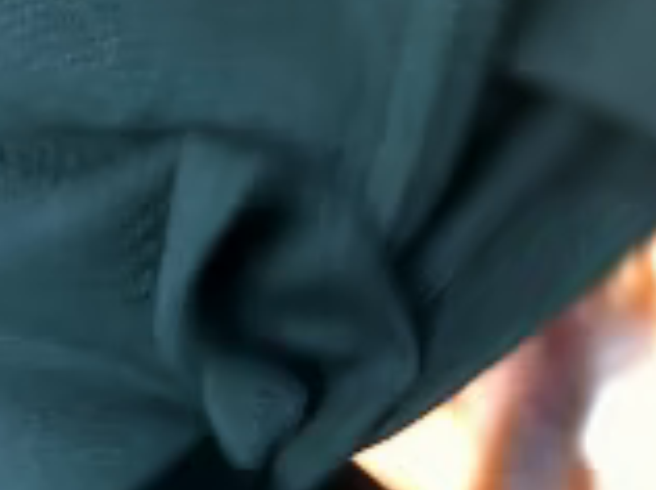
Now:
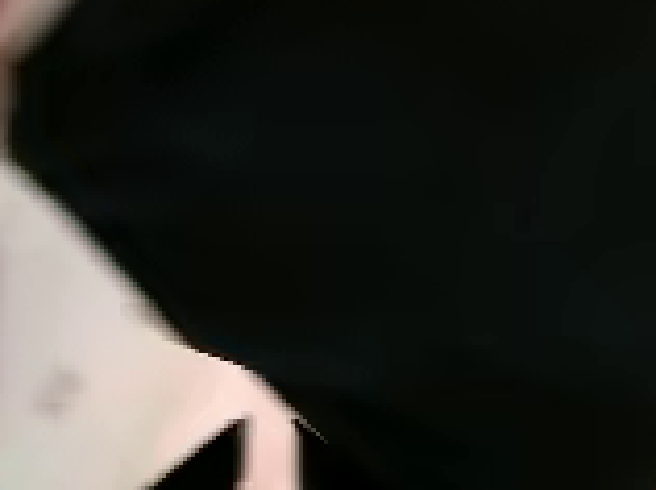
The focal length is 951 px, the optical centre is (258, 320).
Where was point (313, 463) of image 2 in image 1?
on the gripper
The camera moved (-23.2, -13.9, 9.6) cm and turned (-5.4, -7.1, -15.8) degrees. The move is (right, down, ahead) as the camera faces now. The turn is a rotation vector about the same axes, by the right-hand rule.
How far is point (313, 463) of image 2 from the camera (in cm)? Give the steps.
In image 1: it moves with the camera, so can't triangulate
Estimated depth: about 14.7 cm
